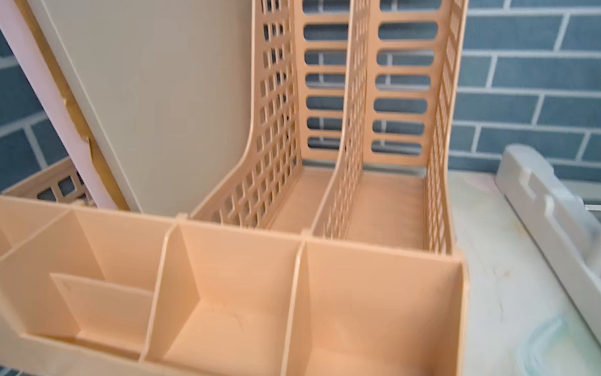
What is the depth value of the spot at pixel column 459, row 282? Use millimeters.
165 mm.

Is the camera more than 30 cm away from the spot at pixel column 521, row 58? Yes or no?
yes

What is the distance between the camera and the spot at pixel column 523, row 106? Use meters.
0.406 m.

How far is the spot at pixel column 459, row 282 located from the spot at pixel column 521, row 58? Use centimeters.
roughly 32.9 cm

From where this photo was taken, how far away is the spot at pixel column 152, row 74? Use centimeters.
It's 24.6 cm away.

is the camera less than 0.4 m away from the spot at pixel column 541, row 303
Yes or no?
yes

